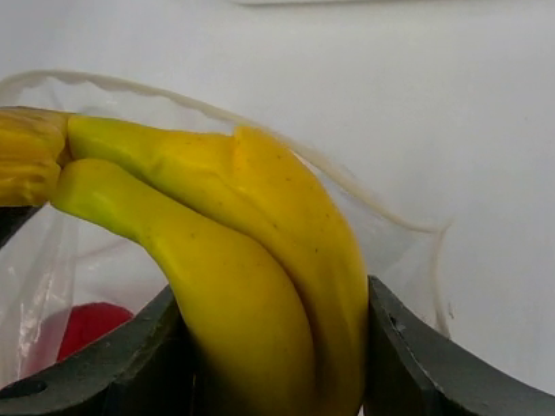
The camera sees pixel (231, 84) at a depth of 41 cm.
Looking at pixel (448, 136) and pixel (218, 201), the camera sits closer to pixel (218, 201).
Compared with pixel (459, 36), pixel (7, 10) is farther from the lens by 20 cm.
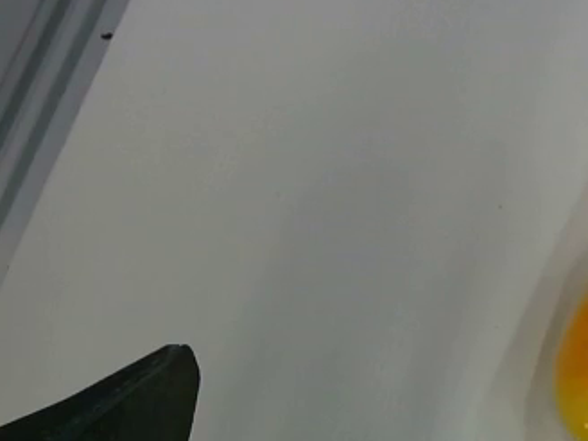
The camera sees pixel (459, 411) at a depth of 40 cm.
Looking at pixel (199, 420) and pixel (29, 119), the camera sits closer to pixel (199, 420).
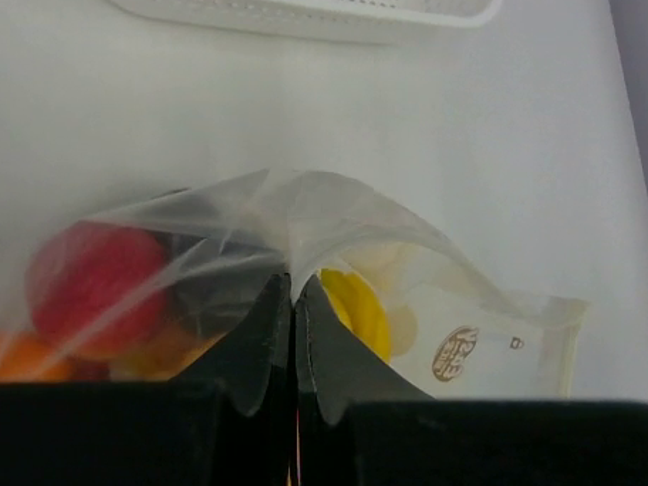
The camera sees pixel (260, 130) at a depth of 40 cm.
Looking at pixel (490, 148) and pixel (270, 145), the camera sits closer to pixel (270, 145).
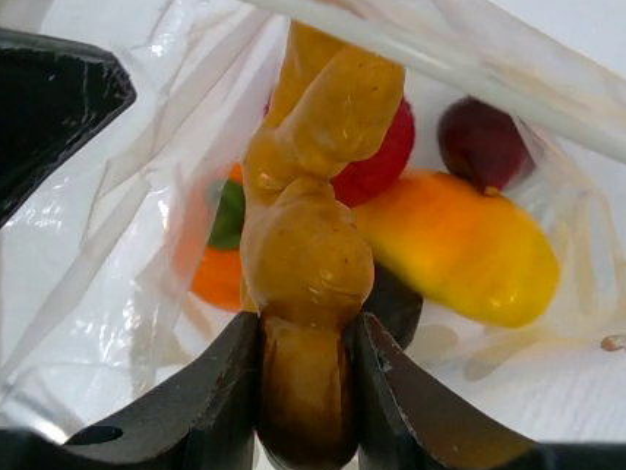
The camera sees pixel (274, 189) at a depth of 15 cm.
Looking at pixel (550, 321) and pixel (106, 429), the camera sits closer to pixel (106, 429).
